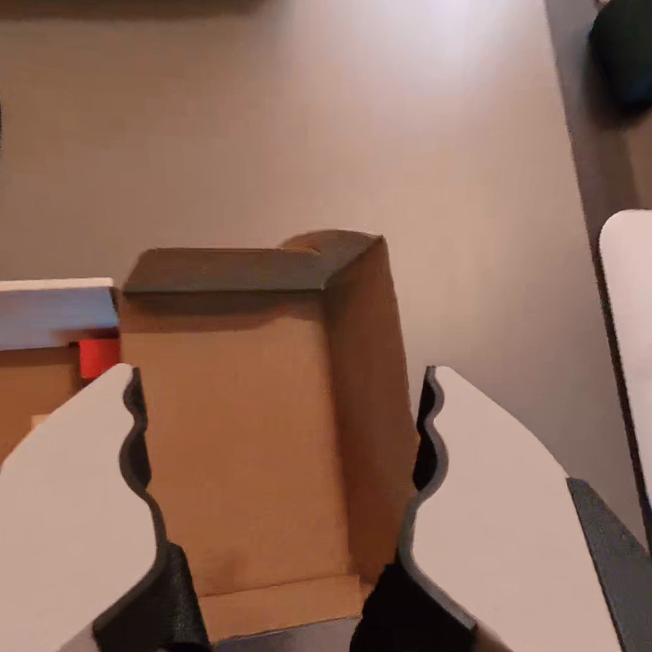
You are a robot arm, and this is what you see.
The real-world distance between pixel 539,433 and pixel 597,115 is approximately 24.9cm.
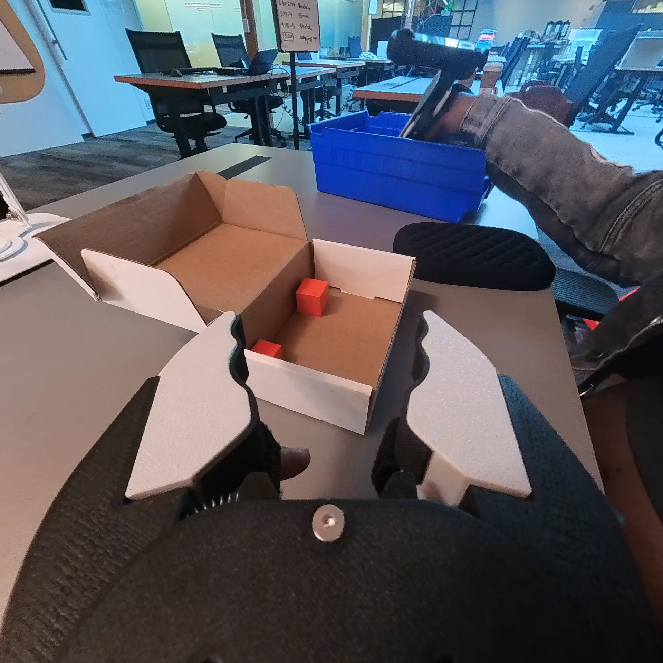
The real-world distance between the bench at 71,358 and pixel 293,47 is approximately 172.8cm.
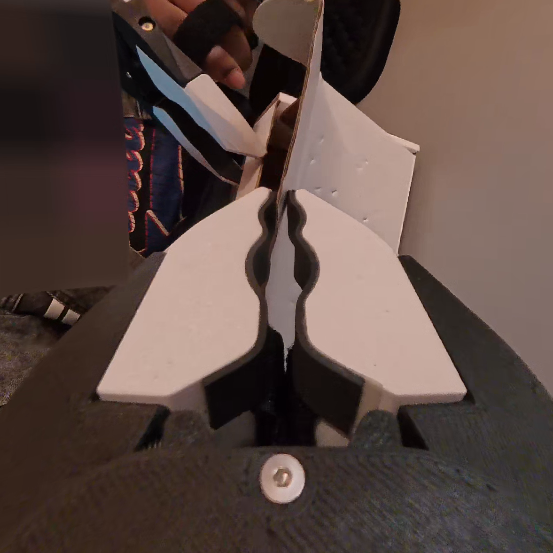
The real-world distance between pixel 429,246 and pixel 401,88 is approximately 13.5cm.
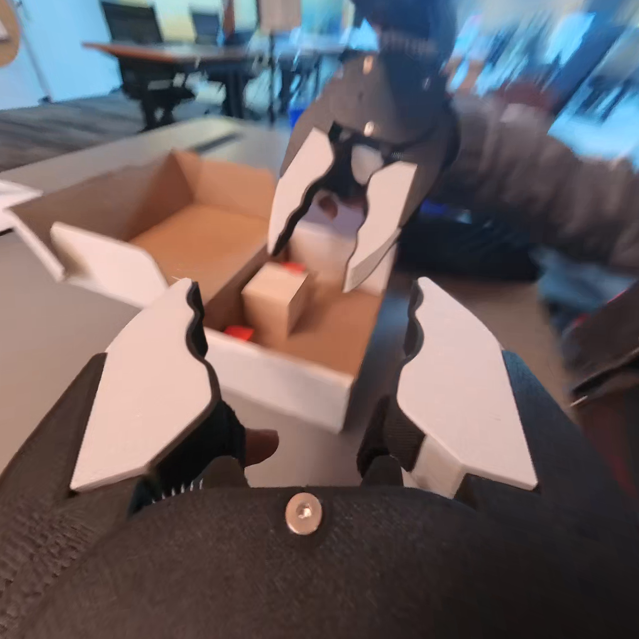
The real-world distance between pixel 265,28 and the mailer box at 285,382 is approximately 174.9cm.
